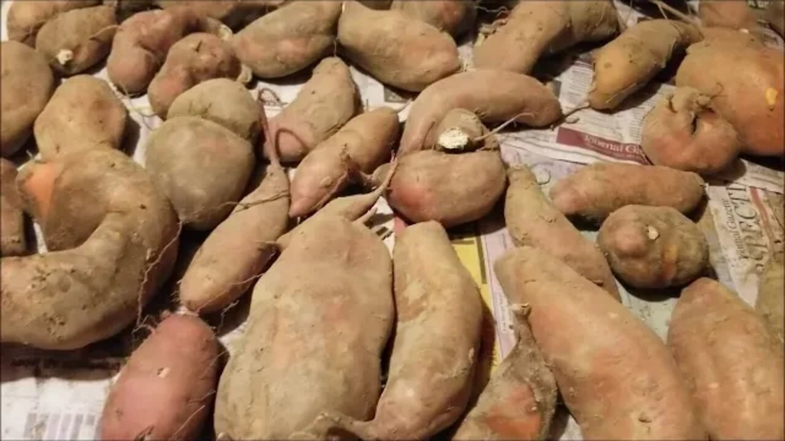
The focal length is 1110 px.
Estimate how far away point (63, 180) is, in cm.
78.4
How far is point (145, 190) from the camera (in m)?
0.790
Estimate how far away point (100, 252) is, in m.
0.747
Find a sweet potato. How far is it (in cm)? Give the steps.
Position in the image: (311, 335)
Opposite edges: (254, 438), (367, 230)
Span in pixels = sqrt((367 - 254)^2 + (438 - 230)^2) = 237 px
Real span: about 15.7 cm
Distance = focal length * real span / span in pixels = 1110 * 15.7 / 237 = 73.5 cm
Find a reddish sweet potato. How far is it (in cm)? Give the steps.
Position in the image: (599, 353)
Opposite edges: (508, 251), (676, 438)
Span in pixels = sqrt((676 - 508)^2 + (438 - 251)^2) = 251 px
Real span: about 16.8 cm
Distance = focal length * real span / span in pixels = 1110 * 16.8 / 251 = 74.3 cm
